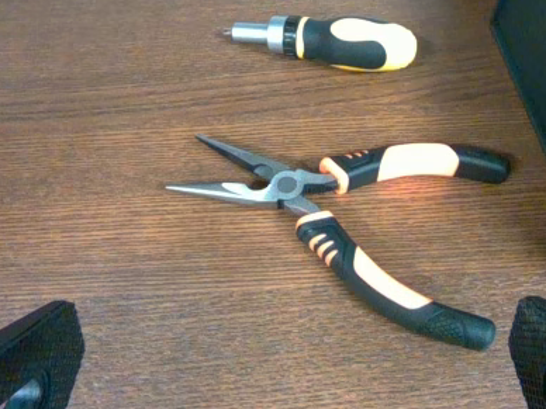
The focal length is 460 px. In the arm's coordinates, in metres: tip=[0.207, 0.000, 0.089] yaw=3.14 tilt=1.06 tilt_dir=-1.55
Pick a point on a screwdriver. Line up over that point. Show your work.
Screwdriver: pixel (365, 44)
Going straight down, the gripper lands at: (306, 394)
Offset right in the image ≈ 0.034 m
Offset up in the image ≈ 0.170 m
Image right, in the arm's axes = (cos(yaw), sin(yaw)) = (cos(3.14), sin(3.14)) = (-1.000, 0.002)
Image up, in the arm's axes = (-sin(yaw), cos(yaw)) = (-0.002, -1.000)
Move = offset right × image right + offset up × image up = 0.034 × (-1.000, 0.002) + 0.170 × (-0.002, -1.000) = (-0.034, -0.170) m
Goal = tip + move = (0.207, 0.000) + (-0.034, -0.170) = (0.173, -0.170) m
Length of the move = √((-0.034)² + (-0.170)²) = 0.173 m
Already lined up (within 0.02 m)? 0.173 ≥ 0.02, so no
